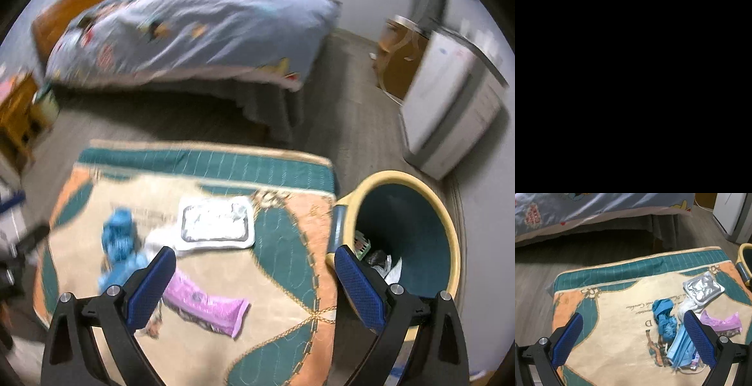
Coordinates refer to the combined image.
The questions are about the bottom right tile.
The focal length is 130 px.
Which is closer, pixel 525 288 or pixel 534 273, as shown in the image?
pixel 525 288

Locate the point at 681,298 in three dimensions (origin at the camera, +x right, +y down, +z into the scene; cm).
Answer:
(10.5, 2.0, 26.8)

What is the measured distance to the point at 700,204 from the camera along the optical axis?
1052 mm

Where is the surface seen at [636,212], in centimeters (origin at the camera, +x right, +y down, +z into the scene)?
(1.1, -28.2, 41.4)

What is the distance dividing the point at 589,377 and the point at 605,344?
0.074 m

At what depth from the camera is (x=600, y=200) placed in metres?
0.406

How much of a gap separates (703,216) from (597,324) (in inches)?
48.53

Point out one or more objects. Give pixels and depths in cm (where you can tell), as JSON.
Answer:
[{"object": "crumpled blue glove", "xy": [663, 317], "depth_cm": 20.6}, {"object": "purple wrapper", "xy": [724, 321], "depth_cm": 21.8}, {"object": "light blue face mask", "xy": [682, 346], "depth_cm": 18.5}, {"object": "silver foil packet", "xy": [703, 288], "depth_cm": 26.0}, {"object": "white air purifier", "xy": [741, 207]}, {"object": "patterned rug", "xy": [613, 348], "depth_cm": 22.0}]

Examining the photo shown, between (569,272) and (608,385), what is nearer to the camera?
(608,385)

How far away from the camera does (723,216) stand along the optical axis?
71.9 cm

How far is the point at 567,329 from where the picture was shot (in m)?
0.084

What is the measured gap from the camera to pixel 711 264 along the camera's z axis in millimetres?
312

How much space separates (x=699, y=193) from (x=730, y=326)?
1.391 meters

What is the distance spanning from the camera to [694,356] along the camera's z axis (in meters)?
0.192

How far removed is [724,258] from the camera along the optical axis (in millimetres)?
318

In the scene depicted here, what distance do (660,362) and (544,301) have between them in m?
0.599

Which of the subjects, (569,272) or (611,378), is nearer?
(611,378)

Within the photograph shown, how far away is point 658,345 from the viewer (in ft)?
0.729
